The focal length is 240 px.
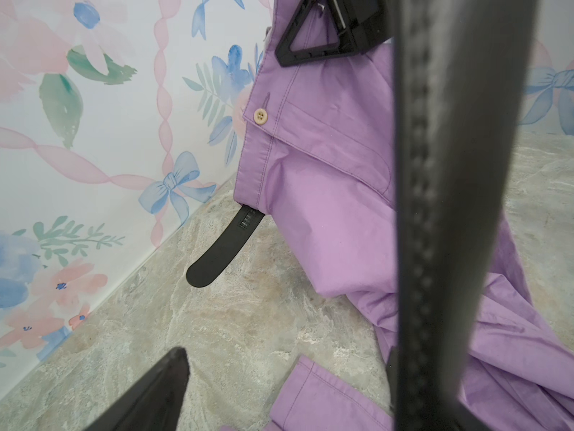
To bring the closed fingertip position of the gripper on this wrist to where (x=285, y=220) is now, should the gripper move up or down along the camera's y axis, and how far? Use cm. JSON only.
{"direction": "up", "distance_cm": 4.6}

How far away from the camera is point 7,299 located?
1.119 feet

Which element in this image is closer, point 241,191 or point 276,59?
point 276,59

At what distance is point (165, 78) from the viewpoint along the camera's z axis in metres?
0.440

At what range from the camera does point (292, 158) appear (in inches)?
10.41

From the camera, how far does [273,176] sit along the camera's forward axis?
27.6 cm

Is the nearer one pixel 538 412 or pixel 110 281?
pixel 538 412

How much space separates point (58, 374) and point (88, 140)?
329 millimetres

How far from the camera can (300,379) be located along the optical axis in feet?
0.927

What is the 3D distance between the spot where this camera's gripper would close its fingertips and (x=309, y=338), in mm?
246

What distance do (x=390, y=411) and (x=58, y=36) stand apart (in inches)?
23.10

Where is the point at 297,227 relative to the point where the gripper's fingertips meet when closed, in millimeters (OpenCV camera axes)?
(11, -40, 172)

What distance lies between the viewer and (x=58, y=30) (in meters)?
0.319

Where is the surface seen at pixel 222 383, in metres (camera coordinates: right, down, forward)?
(-0.082, 0.199, 0.303)

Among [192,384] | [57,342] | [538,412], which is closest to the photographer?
[538,412]

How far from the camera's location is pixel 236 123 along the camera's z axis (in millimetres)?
596

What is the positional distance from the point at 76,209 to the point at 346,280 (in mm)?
421

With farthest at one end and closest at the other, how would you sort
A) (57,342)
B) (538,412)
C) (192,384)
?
(57,342) > (192,384) > (538,412)

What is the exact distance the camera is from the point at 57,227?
368 millimetres

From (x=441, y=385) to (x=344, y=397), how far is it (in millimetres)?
269

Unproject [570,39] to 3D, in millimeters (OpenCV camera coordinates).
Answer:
(508, -295, 433)

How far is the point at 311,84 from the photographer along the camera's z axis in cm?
24.3

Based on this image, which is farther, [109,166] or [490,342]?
[109,166]

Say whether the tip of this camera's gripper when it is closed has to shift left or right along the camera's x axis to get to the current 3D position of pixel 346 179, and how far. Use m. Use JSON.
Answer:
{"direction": "right", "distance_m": 0.064}

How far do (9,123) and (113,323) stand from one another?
0.294 meters

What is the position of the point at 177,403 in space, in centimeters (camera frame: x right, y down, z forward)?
(-3.8, 6.1, 8.2)

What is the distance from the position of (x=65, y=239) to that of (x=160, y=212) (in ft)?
0.494
